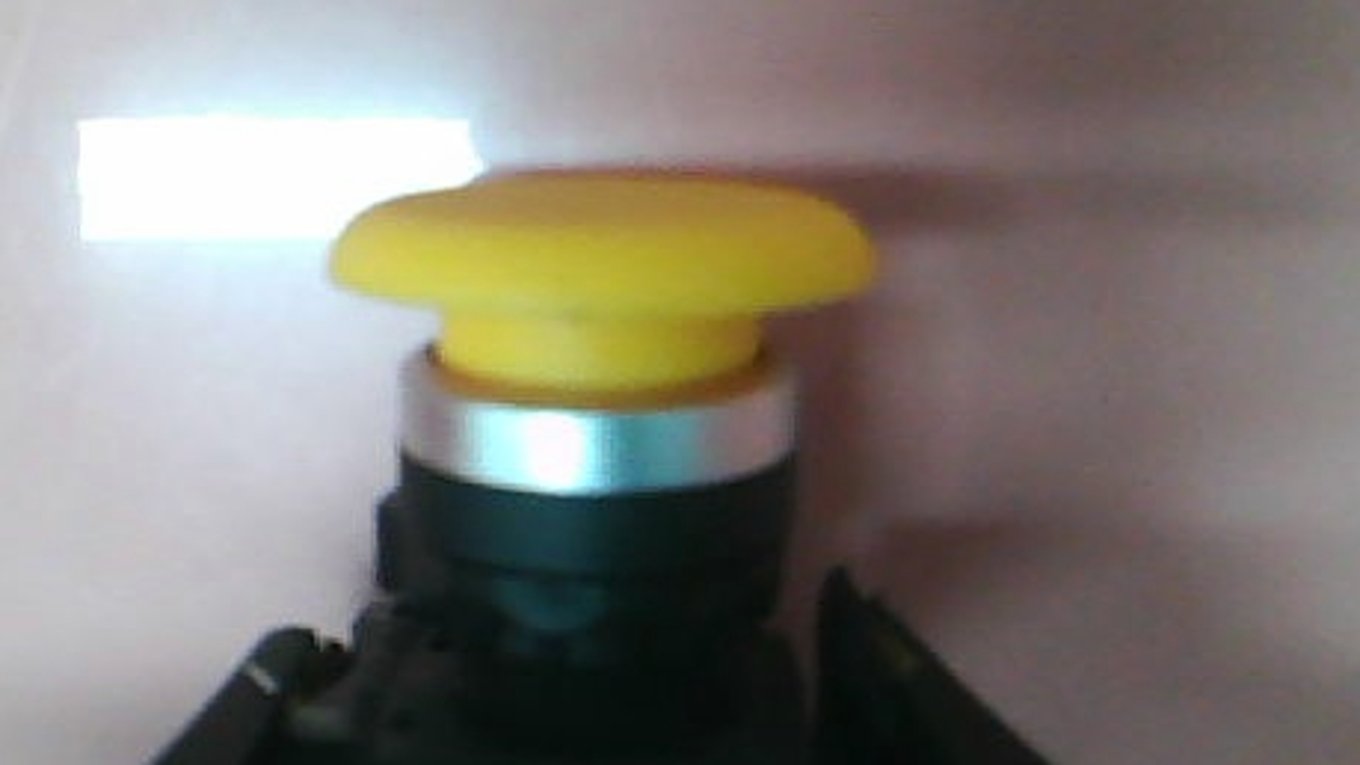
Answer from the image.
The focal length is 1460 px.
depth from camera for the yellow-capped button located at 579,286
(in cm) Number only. 8.9
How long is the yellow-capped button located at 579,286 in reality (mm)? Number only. 35
